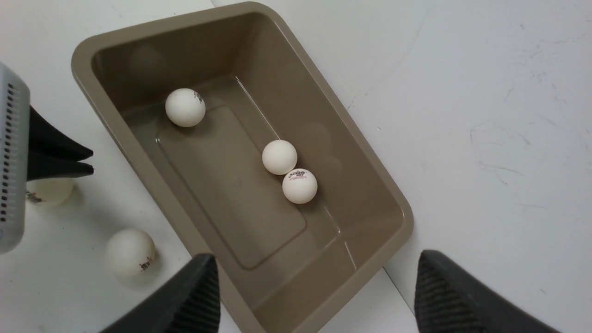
How much is the width of the white table tennis ball @ [183, 105]? Tell me briefly.
About 4.0cm across.
